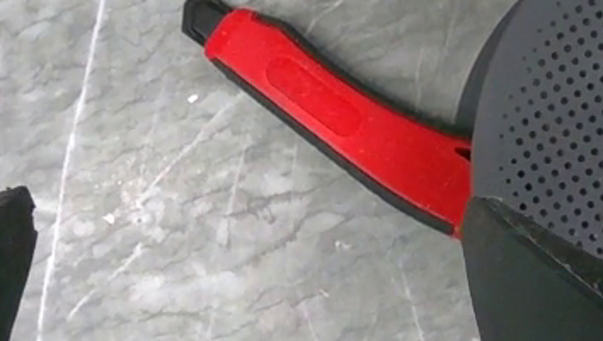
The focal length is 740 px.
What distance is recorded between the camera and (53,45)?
12.59 inches

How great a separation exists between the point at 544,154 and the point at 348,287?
0.107 metres

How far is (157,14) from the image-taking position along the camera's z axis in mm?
315

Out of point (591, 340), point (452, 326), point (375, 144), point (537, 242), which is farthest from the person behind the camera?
point (452, 326)

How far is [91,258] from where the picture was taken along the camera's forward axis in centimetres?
32.0

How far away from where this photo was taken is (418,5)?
1.001 ft

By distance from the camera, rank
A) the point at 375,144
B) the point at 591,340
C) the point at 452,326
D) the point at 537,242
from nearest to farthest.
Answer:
the point at 591,340 < the point at 537,242 < the point at 375,144 < the point at 452,326

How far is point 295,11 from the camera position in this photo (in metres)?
0.310

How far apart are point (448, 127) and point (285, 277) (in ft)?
0.301

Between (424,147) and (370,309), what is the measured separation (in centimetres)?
7.3

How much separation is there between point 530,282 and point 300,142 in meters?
0.203

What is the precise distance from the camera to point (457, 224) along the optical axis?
0.282 meters

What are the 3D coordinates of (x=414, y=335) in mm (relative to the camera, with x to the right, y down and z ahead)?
(46, 66, 309)

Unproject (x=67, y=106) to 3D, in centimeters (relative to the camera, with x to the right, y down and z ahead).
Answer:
(-10.3, -2.8, 32.0)

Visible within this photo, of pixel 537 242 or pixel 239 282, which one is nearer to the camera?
pixel 537 242

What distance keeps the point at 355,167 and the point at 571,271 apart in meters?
0.190

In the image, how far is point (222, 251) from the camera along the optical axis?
31.5 centimetres

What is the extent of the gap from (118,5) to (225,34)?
0.056 meters

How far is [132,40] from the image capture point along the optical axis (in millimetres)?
316

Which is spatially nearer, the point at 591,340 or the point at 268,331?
the point at 591,340

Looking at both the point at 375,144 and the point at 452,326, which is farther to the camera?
the point at 452,326

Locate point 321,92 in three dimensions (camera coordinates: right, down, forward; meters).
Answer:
(0.007, -0.031, 0.290)

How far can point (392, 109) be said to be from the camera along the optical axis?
11.30 inches
